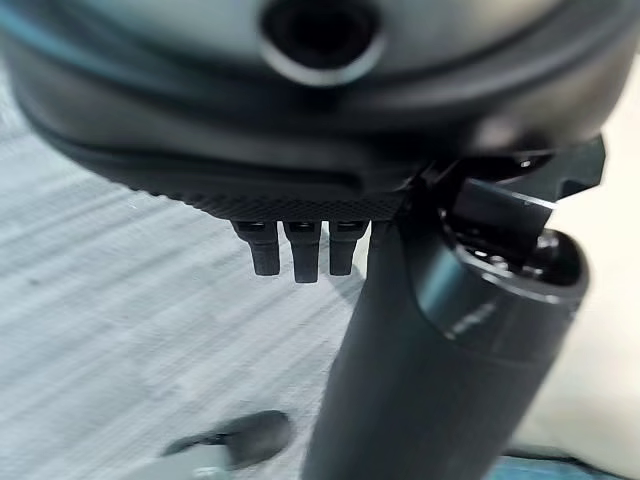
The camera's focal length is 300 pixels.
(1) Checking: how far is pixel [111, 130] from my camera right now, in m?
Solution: around 0.052 m
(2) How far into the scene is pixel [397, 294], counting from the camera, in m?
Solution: around 0.067 m
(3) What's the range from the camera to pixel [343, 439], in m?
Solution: around 0.088 m
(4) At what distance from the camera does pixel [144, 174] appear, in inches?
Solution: around 2.4 in
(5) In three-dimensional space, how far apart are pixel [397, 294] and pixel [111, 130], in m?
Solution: around 0.062 m
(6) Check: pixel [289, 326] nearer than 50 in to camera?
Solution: yes
